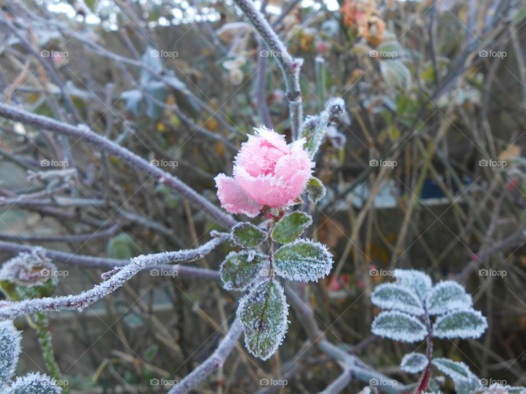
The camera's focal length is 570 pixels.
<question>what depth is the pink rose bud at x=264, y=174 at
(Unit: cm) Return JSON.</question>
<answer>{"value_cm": 21.7}</answer>
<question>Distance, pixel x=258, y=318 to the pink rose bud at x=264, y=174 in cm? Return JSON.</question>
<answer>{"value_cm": 5.4}</answer>
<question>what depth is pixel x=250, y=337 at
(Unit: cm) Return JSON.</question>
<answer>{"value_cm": 21.0}</answer>
